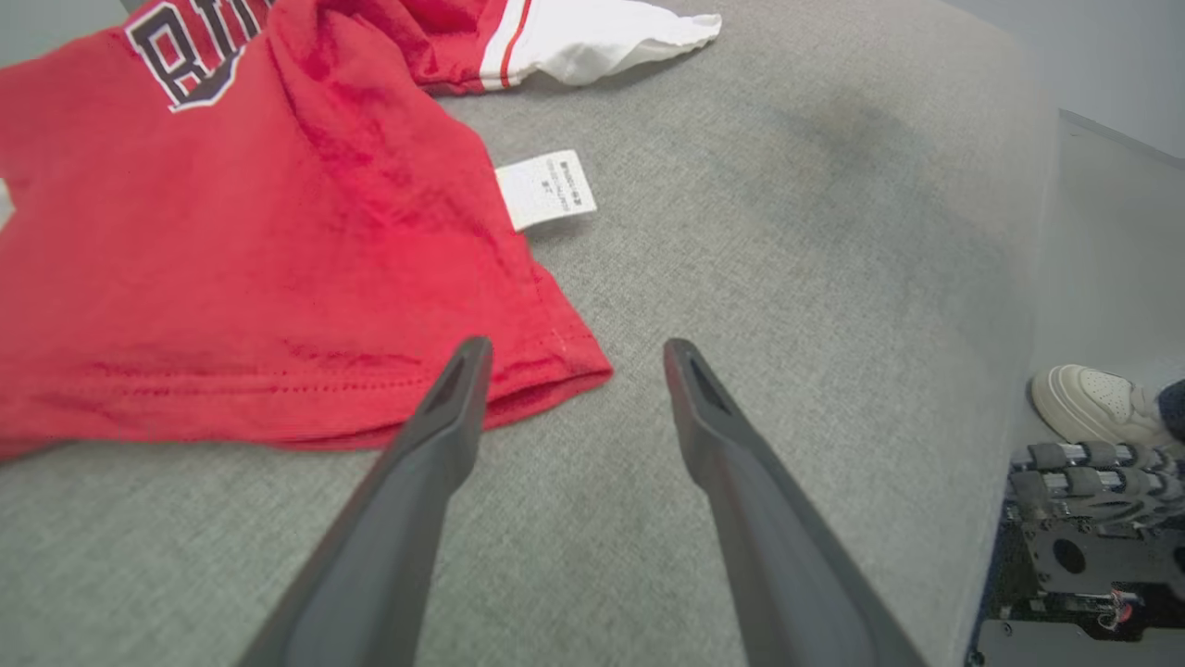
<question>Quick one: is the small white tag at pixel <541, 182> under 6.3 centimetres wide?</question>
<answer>yep</answer>
